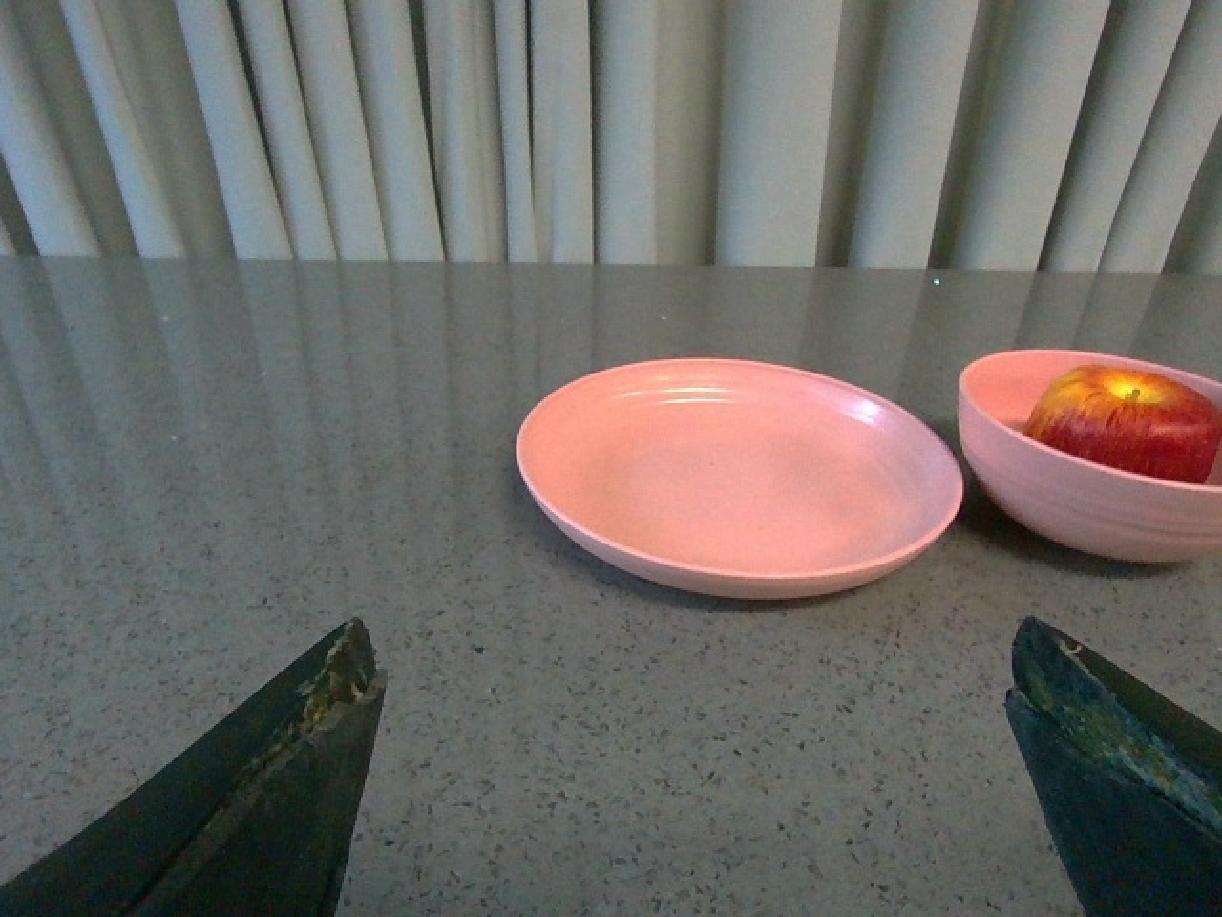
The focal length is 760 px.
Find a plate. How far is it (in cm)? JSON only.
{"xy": [736, 478], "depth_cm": 36.5}
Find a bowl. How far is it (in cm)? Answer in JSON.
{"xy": [1100, 511], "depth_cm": 28.3}
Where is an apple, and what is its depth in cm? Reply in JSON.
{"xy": [1127, 419], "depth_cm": 30.3}
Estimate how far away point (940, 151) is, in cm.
67.3
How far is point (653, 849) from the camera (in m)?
0.203
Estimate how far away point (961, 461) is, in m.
0.395
